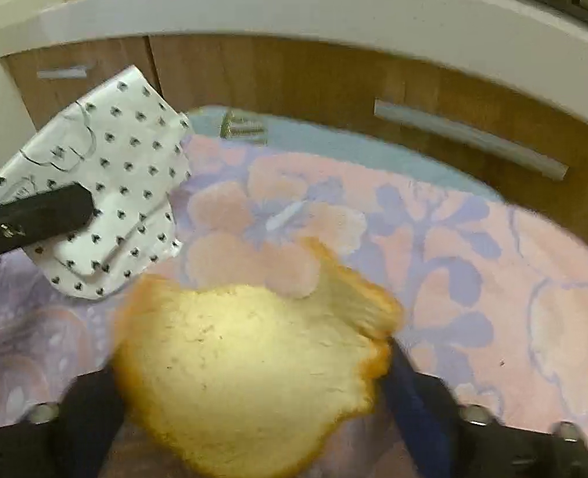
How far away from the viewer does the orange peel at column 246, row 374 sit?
approximately 0.107 metres
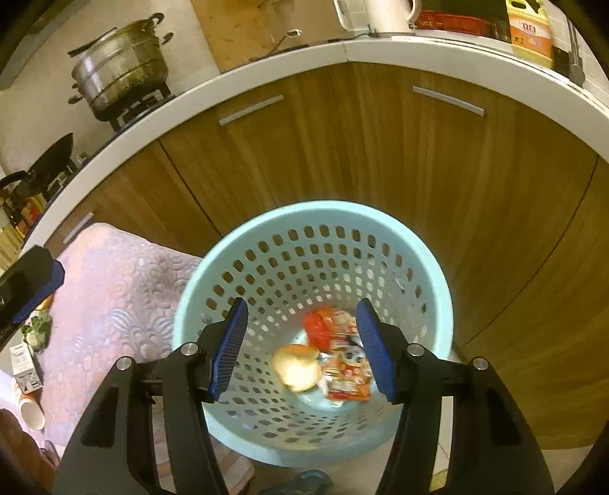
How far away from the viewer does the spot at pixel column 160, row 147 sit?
approximately 0.379 metres
